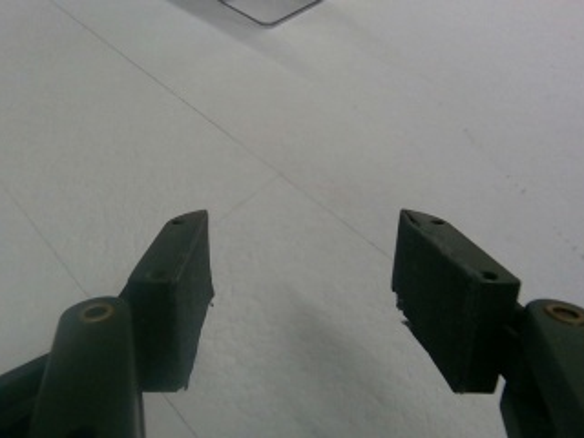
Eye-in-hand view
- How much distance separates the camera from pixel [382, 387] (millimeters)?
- 132 millimeters
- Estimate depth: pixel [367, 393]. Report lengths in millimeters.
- 131 millimeters
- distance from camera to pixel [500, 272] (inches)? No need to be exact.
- 3 inches
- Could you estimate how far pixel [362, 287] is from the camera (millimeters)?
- 152 millimeters
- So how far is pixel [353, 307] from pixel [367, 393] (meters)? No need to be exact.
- 0.03 meters
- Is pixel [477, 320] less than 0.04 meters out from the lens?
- no
